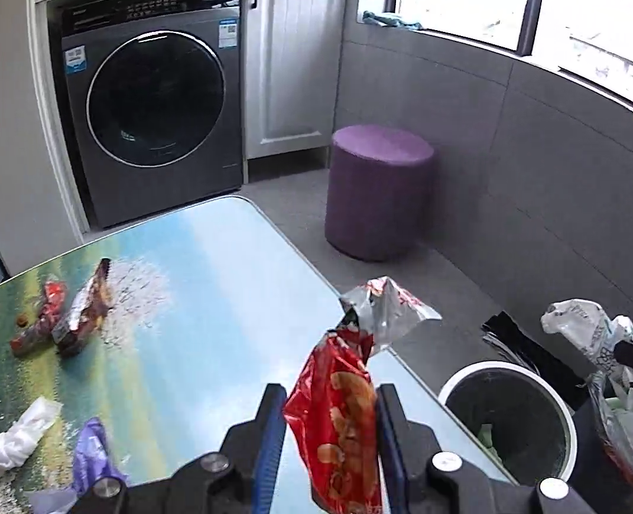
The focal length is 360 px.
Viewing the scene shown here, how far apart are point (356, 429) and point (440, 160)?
1099mm

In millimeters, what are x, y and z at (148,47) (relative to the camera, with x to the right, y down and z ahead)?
(-530, -676, 920)

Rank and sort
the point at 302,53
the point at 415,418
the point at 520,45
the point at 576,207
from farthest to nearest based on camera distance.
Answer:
the point at 302,53 → the point at 520,45 → the point at 576,207 → the point at 415,418

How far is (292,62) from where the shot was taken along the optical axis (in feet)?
4.119

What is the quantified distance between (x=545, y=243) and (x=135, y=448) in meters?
0.963

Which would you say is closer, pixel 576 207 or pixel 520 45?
pixel 576 207

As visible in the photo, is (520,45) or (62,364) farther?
(520,45)

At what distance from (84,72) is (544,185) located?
1.353 m

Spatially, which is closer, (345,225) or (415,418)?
(415,418)

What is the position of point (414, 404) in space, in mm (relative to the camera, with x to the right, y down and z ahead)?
(73, 110, 249)

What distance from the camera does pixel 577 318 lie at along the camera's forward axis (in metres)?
0.230

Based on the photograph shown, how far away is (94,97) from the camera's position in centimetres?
91.8

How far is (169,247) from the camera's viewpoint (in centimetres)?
38.2

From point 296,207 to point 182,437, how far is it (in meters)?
1.185

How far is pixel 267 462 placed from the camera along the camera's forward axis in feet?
0.258

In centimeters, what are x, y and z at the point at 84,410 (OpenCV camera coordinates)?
(-18.5, 11.4, 22.5)

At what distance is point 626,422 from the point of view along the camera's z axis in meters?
0.416

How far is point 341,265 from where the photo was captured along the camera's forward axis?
3.618 feet

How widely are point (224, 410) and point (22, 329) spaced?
244 mm

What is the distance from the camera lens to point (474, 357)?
33.36 inches

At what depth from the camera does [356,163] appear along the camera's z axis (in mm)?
953

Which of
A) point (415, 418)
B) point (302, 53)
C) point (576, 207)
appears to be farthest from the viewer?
point (302, 53)

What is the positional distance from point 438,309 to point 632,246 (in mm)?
566
